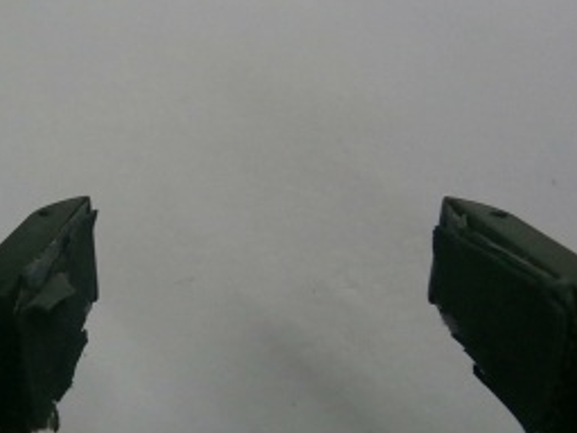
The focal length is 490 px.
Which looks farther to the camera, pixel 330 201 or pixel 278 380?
pixel 330 201

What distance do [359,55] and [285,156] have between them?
2.46 inches

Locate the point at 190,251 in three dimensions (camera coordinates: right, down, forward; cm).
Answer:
(-3.4, 1.2, 16.8)

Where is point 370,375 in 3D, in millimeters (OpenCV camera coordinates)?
(24, 48, 153)

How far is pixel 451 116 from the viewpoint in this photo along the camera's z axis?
0.203 m

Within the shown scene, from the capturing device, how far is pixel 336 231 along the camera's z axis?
17.5cm

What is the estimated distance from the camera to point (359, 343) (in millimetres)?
157

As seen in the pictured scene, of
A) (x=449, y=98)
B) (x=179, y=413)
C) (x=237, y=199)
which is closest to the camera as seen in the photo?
(x=179, y=413)

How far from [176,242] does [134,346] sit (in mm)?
38

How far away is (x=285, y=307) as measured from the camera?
161 millimetres

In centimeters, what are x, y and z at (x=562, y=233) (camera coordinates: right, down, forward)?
(9.2, 0.6, 18.1)

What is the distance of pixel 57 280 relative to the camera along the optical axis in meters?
0.075

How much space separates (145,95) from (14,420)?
15.8cm

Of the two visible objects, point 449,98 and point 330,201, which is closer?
point 330,201

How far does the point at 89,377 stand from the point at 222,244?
0.200 ft

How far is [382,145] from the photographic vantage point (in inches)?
7.63

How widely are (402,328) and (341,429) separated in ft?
0.120

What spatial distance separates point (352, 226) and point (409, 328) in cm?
3.8

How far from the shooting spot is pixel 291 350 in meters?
0.155

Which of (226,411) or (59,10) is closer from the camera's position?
(226,411)

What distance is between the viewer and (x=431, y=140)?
0.196 m

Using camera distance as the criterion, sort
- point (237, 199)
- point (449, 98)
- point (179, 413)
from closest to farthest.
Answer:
point (179, 413) → point (237, 199) → point (449, 98)

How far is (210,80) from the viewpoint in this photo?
206 millimetres
